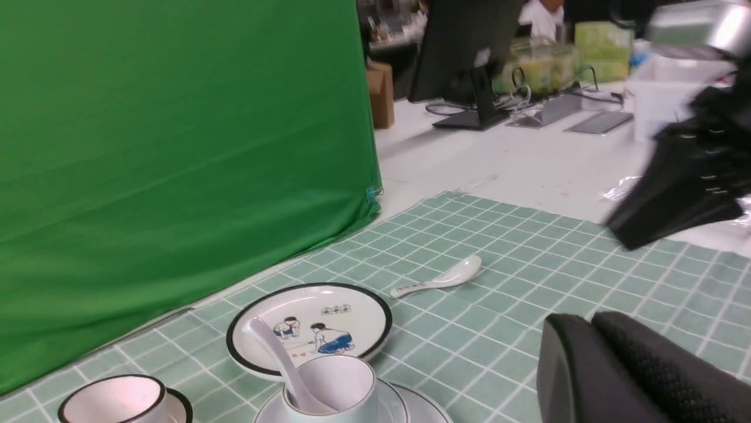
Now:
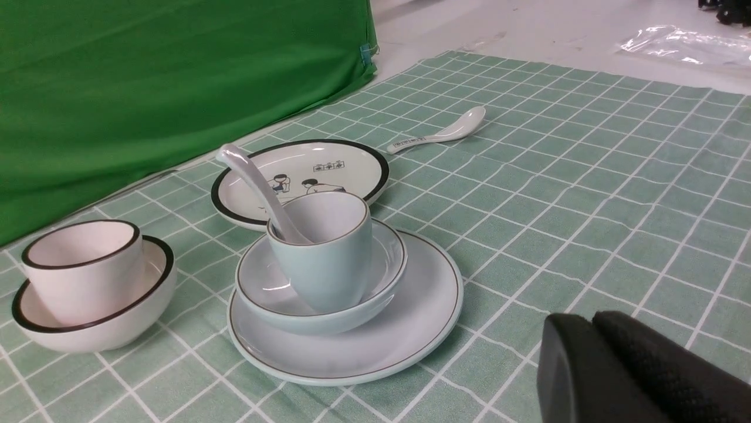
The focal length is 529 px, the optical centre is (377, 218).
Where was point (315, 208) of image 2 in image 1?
[327, 372]
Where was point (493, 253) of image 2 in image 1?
[490, 413]
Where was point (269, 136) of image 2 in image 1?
[280, 274]
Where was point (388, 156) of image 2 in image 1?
[391, 301]
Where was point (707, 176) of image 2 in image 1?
[687, 337]
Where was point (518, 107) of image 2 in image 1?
[511, 254]
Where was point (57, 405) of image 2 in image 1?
out of view
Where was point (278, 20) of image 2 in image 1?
[295, 170]
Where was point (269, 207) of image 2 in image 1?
[284, 371]
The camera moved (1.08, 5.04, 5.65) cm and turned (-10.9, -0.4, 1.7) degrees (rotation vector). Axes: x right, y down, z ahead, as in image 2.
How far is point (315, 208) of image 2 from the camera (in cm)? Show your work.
Match in image 1: (327, 372)
Lens distortion: small
Without the rotation = (327, 372) rotated by (10.9, 0.4, -1.7) degrees = (335, 269)
Shift in y = 269 - 208 = 61 px
Pixels from centre = 269 - 218 = 51 px
Depth = (focal length * move down - pixels from centre * move ahead) / shift = (529 * 5.04 - 51 * 5.65) / 61 = (2666.16 - 288.15) / 61 = 2378.01 / 61 = 39.0 cm
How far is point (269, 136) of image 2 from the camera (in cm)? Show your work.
Match in image 1: (280, 274)
Lens distortion: small
Without the rotation = (280, 274) rotated by (10.9, 0.4, -1.7) degrees = (284, 176)
Shift in y = 176 - 136 = 40 px
Pixels from centre = 176 - 218 = -42 px
Depth = (focal length * move down - pixels from centre * move ahead) / shift = (529 * 5.04 - (-42) * 5.65) / 40 = (2666.16 - (-237.3)) / 40 = 2903.46 / 40 = 72.6 cm
